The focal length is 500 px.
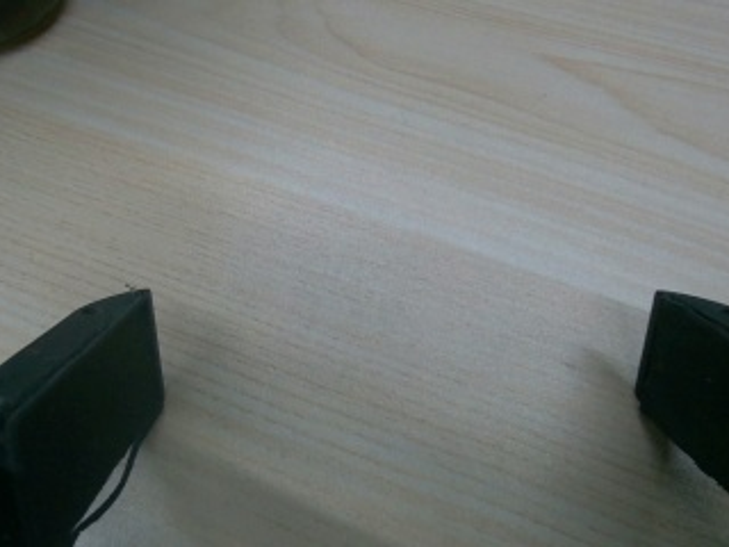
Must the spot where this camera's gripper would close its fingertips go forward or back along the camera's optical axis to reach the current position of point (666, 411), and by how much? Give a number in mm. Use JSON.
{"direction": "back", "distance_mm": 31}

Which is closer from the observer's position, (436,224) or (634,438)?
(634,438)

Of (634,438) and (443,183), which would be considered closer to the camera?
(634,438)

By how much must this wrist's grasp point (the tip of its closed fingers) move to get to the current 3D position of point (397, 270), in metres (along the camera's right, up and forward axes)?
(0.001, 0.007, 0.001)

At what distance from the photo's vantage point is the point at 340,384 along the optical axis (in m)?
0.102

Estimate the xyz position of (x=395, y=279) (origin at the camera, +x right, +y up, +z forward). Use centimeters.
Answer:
(0.7, -0.1, 11.3)

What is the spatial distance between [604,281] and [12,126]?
0.156m

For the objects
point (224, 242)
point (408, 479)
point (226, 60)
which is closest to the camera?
point (408, 479)

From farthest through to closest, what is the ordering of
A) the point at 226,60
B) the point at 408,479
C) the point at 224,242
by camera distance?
the point at 226,60 → the point at 224,242 → the point at 408,479

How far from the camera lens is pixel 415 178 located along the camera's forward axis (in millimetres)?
125

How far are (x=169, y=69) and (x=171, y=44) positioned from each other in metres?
0.011

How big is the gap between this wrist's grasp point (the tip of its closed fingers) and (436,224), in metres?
0.022

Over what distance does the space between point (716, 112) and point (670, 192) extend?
0.109 feet

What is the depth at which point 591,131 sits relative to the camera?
0.133 metres

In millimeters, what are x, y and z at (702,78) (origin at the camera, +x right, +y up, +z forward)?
(96, 55, 142)

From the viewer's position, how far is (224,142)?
12.9 cm

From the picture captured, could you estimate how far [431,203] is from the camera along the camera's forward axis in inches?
4.79

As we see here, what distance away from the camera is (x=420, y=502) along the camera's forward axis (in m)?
0.092

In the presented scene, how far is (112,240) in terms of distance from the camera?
0.116 m

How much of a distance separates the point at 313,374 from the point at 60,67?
11.8 centimetres

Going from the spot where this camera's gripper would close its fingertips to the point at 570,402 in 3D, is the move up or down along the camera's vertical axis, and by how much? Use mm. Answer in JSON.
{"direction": "down", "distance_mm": 20}

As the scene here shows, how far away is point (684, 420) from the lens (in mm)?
78

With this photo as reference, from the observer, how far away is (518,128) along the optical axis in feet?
0.435

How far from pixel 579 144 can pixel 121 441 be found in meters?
0.124

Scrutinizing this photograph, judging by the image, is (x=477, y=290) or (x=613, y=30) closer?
(x=477, y=290)

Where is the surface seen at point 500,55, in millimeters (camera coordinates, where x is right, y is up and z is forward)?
(40, 64, 145)

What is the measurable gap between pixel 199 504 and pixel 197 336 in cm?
3.3
